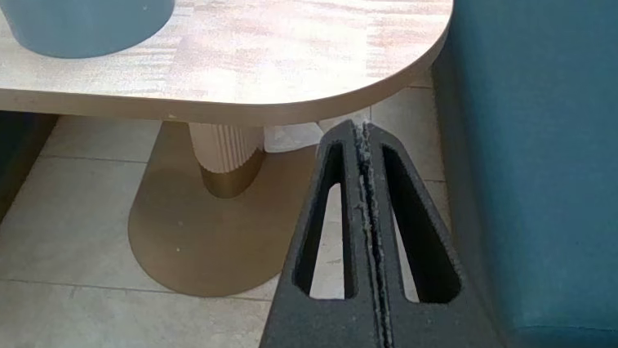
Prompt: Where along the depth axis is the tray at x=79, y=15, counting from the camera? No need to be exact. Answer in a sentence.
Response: The camera sees the tray at x=79, y=15 at a depth of 0.34 m.

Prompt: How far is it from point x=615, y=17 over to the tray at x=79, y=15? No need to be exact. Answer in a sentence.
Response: Point x=615, y=17 and the tray at x=79, y=15 sit about 0.93 m from each other.

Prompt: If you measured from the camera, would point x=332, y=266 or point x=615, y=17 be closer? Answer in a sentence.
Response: For point x=332, y=266 versus point x=615, y=17, closer to the camera is point x=615, y=17.

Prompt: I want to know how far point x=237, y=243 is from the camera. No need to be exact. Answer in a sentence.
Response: As far as I can tell, point x=237, y=243 is 1.13 m from the camera.

